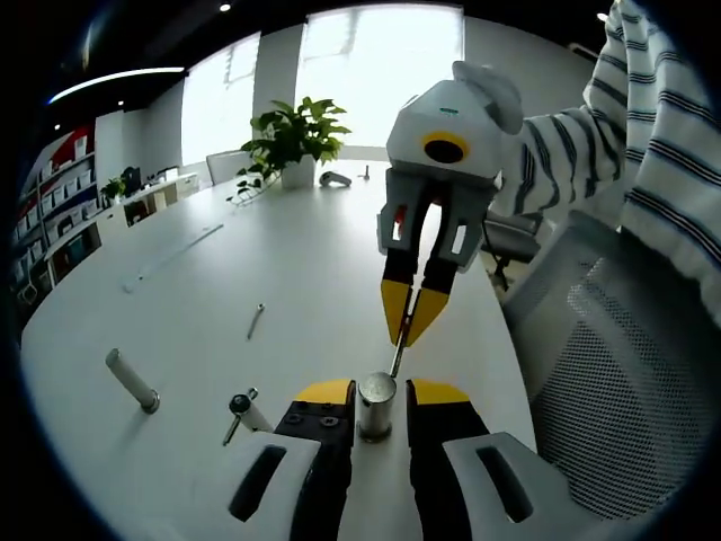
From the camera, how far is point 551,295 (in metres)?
0.235

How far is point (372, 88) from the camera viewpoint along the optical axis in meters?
1.881

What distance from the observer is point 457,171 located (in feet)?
0.447

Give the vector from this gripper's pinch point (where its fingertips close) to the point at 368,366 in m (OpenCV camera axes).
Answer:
(-0.010, 0.021, 0.084)

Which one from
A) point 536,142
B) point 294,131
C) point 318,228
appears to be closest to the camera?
point 536,142

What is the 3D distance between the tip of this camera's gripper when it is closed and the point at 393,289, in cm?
7.1

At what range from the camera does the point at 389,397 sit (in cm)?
11.1

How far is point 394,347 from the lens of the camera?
0.220 meters

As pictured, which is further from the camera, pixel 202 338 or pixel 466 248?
pixel 202 338

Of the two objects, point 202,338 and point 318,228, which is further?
point 318,228

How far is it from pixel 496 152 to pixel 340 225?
0.397 metres

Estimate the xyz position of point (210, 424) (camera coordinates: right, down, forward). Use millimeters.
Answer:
(-132, 117, 128)

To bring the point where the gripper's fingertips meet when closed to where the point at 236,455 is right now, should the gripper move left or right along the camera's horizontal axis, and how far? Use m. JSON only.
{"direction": "left", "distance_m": 0.043}

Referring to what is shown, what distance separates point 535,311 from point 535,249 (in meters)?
1.260

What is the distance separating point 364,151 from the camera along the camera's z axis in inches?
88.65

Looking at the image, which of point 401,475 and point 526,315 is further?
point 526,315

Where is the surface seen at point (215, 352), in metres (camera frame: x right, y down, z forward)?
(-0.160, 0.075, 0.190)

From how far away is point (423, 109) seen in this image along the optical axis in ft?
0.332

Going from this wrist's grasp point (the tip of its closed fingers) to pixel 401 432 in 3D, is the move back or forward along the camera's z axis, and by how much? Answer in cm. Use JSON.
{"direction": "forward", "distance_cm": 3.2}

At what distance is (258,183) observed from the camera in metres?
0.624

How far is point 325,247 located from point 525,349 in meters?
0.336

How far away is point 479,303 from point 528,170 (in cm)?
17.3

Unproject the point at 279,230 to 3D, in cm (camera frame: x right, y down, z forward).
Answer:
(-19.7, -9.3, 45.4)

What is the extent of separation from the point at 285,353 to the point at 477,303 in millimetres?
230

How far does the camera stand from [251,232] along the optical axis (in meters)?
0.440

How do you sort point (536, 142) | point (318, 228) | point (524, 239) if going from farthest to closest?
point (524, 239)
point (318, 228)
point (536, 142)

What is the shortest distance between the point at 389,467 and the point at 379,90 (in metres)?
2.663
